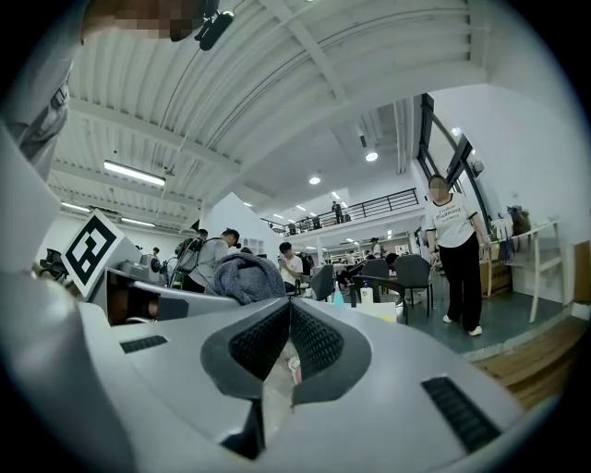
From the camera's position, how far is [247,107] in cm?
129.4

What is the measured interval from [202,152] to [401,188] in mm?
6987

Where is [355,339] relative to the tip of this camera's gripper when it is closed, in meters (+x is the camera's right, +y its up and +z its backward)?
(0.035, 0.004, 0.056)

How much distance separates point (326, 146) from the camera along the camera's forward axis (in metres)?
4.349

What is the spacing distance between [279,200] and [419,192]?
19.833 ft

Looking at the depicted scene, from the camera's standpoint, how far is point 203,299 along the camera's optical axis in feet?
0.320

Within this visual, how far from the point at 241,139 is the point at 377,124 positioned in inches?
176.32

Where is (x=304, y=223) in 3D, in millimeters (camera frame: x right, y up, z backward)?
(586, 490, -7350)

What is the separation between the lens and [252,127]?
1570mm

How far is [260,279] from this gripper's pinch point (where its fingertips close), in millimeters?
34

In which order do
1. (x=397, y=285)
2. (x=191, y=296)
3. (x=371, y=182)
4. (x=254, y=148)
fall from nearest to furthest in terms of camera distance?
(x=191, y=296)
(x=397, y=285)
(x=254, y=148)
(x=371, y=182)

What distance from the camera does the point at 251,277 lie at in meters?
0.127

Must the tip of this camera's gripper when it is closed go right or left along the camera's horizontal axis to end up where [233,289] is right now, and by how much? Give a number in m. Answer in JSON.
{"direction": "left", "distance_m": 0.047}

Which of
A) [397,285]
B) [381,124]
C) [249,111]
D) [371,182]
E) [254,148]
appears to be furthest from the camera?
[371,182]

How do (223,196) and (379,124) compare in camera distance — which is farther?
(379,124)

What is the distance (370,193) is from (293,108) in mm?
5801

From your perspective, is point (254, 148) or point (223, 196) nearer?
point (254, 148)

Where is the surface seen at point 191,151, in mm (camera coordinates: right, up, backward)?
(-1403, 1124, -1514)

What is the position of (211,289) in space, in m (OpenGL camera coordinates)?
(-0.081, -0.057, -0.122)

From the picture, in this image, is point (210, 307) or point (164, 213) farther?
point (164, 213)

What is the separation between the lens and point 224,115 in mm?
1333

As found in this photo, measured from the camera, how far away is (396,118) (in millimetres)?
2822

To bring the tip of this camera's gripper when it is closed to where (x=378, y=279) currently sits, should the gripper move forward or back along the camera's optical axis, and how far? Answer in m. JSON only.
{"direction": "forward", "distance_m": 0.922}

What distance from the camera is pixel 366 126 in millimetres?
3604

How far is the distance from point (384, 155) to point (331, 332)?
22.423ft

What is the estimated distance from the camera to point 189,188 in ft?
8.735

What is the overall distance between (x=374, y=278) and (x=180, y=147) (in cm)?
266.4
